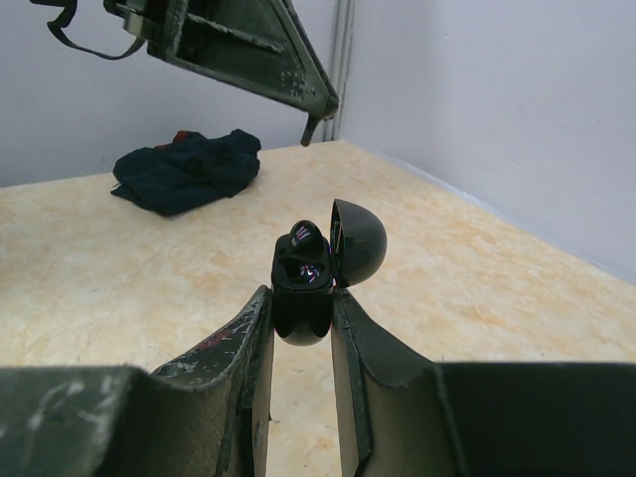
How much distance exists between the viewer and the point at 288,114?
890 millimetres

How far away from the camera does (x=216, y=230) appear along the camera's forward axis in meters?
0.541

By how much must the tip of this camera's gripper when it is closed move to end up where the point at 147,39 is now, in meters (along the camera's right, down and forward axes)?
(-0.078, -0.118, 0.036)

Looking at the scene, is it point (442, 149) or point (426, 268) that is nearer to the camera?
point (426, 268)

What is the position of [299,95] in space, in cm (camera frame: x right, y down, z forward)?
(-0.9, -7.4, 19.8)

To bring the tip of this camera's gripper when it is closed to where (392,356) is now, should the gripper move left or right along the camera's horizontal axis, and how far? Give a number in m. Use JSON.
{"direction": "right", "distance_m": 0.020}

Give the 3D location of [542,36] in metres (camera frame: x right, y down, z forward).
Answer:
(0.326, -0.298, 0.559)

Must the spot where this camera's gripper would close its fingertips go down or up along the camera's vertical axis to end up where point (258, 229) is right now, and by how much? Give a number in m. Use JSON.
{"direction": "up", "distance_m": 0.038}

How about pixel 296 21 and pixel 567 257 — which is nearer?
pixel 296 21

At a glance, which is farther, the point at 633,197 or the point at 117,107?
the point at 117,107

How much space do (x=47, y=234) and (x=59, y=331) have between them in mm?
189

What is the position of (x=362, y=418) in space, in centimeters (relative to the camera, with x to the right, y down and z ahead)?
(0.9, 3.4, 7.5)

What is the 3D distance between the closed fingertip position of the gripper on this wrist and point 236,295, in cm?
29.7

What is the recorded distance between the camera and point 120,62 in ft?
2.130

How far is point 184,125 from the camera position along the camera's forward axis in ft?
2.502

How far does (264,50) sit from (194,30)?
0.118 feet

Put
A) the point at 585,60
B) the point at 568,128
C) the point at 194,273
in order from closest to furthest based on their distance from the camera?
the point at 194,273, the point at 585,60, the point at 568,128

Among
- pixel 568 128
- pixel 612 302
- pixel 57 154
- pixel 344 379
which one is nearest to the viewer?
pixel 344 379

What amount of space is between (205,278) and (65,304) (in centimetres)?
14.1

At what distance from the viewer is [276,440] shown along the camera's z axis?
0.295 m

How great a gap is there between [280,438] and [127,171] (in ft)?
1.571

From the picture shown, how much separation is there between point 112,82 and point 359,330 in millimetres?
726

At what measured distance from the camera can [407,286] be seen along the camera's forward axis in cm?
47.4

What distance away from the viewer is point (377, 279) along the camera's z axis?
479 millimetres

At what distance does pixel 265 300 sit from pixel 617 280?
592 millimetres

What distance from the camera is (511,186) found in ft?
2.141

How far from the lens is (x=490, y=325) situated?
42.9 centimetres
